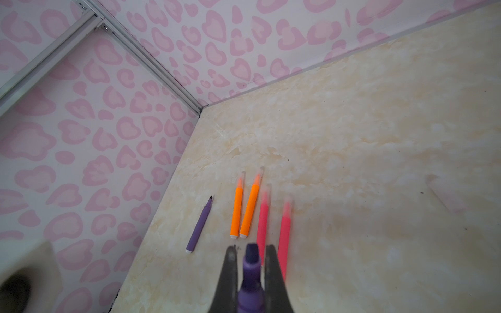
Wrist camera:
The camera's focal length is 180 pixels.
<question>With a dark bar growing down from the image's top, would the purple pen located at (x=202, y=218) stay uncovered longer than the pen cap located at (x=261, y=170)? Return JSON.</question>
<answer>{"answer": "yes"}</answer>
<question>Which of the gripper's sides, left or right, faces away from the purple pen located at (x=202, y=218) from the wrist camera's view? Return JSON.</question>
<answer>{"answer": "right"}</answer>
